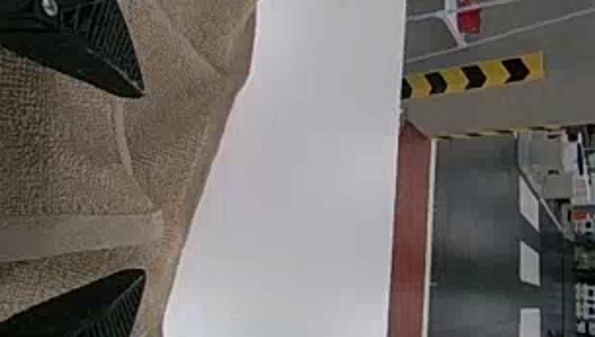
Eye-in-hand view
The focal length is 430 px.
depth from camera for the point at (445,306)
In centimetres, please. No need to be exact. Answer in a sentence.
The estimated depth of the point at (445,306) from the camera is 317 cm.
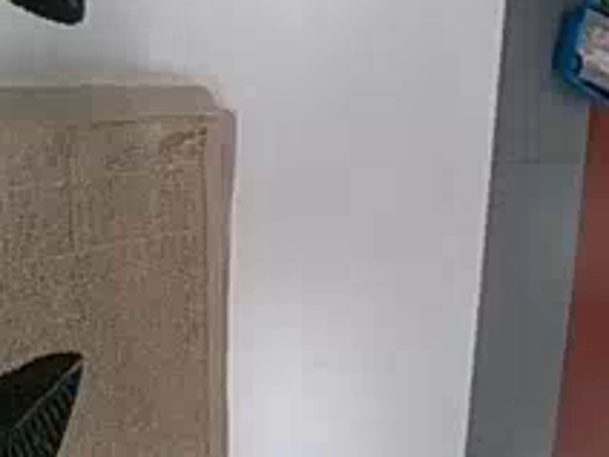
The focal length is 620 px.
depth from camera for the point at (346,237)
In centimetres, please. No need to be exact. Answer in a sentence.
The estimated depth of the point at (346,237) from the camera is 36 cm.
